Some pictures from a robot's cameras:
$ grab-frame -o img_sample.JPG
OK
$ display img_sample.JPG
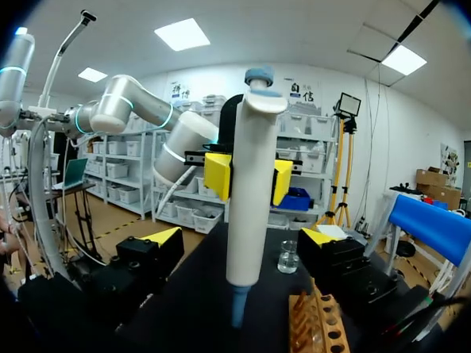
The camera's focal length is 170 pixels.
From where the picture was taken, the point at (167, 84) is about 2.61m away.
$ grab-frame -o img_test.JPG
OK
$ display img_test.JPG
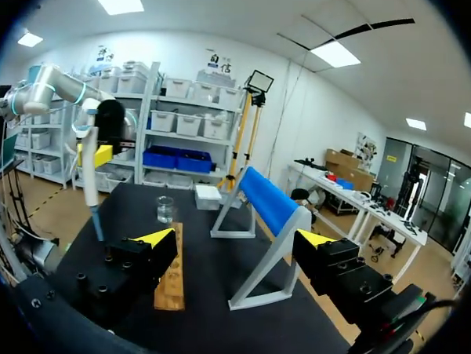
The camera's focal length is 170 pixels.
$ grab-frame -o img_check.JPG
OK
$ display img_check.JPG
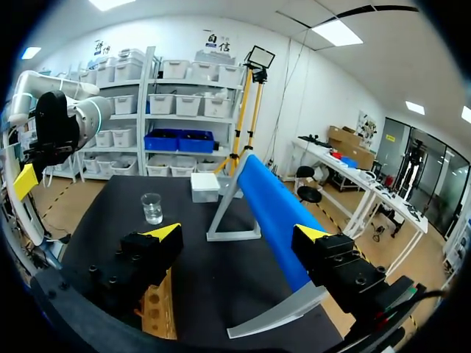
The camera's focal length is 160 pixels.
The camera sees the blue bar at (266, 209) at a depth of 0.21m.
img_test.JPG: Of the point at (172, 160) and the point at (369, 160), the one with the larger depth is the point at (369, 160).
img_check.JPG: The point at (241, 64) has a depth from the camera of 1.91m.
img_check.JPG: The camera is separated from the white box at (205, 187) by 0.56m.
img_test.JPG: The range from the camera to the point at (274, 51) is 2.15m.
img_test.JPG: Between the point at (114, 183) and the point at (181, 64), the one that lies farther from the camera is the point at (181, 64).
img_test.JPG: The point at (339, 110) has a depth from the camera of 2.92m.
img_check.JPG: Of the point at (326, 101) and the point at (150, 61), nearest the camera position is the point at (150, 61).
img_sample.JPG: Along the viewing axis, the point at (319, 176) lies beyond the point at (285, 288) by 1.32m.
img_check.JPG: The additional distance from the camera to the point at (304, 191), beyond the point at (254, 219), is 1.16m.
